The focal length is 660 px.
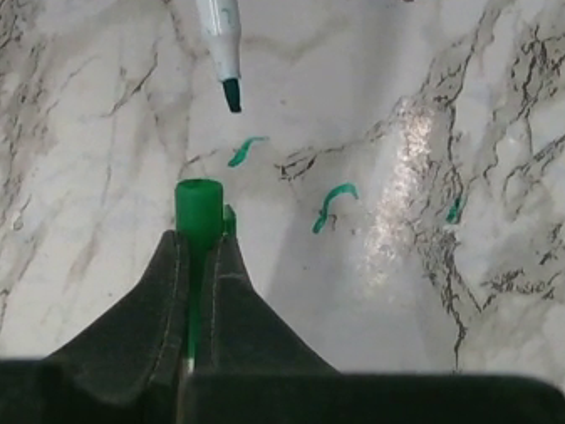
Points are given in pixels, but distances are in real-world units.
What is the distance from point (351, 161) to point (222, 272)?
9.8 centimetres

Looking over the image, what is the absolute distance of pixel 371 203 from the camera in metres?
0.20

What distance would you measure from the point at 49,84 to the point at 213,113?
0.234 ft

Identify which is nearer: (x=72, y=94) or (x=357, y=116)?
(x=357, y=116)

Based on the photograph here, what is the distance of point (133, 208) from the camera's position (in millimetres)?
219

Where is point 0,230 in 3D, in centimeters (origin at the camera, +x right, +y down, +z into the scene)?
(-10.1, 0.7, 23.0)

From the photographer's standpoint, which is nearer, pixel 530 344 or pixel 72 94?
pixel 530 344

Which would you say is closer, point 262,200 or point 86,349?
point 86,349

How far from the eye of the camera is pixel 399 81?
0.21m

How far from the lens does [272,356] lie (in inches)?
3.25

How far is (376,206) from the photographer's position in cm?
20.0

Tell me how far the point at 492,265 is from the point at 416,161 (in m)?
0.04

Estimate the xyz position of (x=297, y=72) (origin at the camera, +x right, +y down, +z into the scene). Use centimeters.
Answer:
(0.5, -4.7, 22.0)

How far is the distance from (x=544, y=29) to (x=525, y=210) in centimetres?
5.9

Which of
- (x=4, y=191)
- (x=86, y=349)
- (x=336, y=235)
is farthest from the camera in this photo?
(x=4, y=191)

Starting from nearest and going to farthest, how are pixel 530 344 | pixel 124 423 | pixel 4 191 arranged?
pixel 124 423
pixel 530 344
pixel 4 191

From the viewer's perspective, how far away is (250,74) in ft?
0.74

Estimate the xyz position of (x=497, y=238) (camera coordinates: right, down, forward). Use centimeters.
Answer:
(5.9, 0.7, 18.8)

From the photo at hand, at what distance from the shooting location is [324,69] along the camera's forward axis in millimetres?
218

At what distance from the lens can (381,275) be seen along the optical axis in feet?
0.63

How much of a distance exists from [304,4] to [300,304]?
0.10 m

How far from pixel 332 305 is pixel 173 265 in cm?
8.3

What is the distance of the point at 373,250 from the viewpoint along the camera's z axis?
0.20 metres
